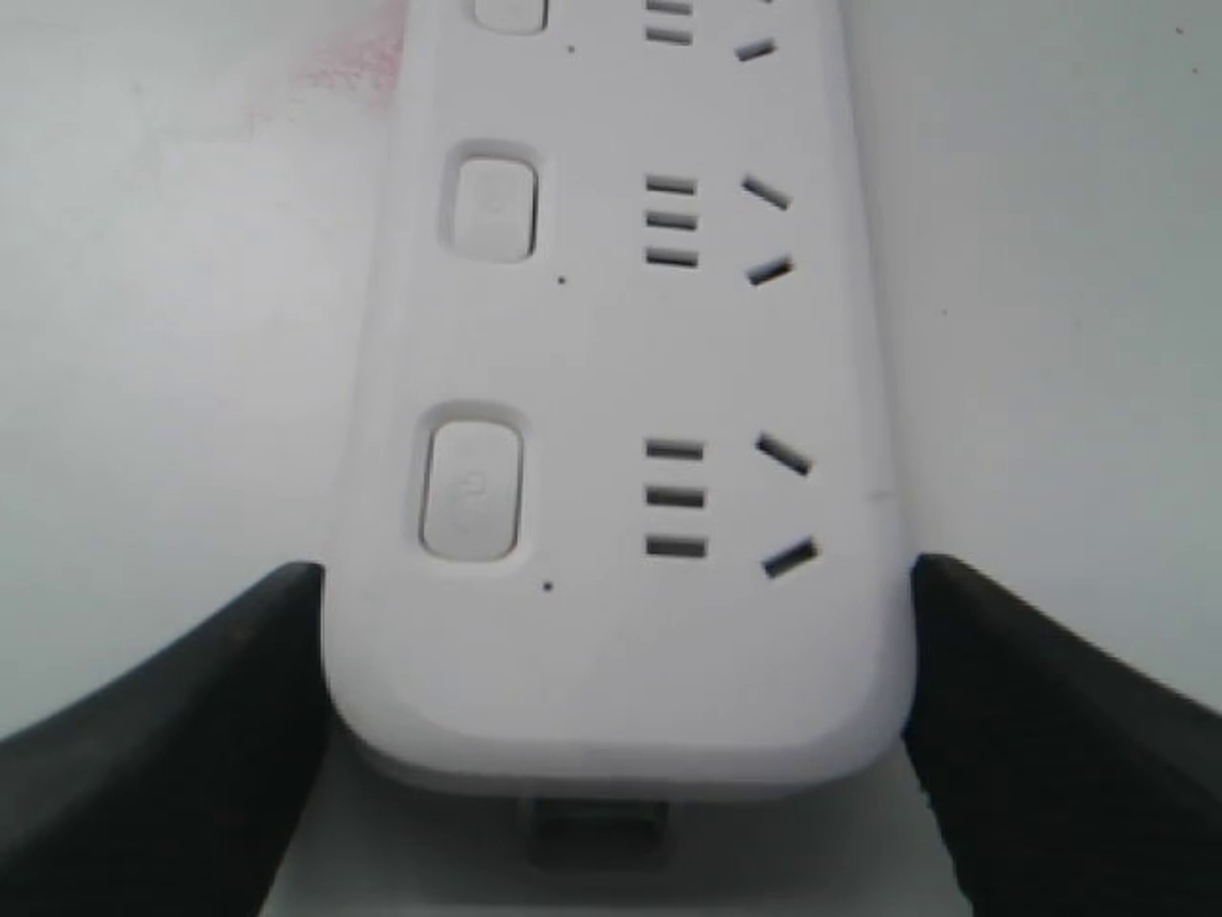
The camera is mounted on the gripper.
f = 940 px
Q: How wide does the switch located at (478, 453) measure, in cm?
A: 1.0 cm
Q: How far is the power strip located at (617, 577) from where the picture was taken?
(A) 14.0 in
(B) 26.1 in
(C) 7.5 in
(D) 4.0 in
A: (D)
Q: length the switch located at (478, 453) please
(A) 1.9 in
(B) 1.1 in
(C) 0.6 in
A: (C)
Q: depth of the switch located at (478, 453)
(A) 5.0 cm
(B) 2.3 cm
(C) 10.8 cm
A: (C)
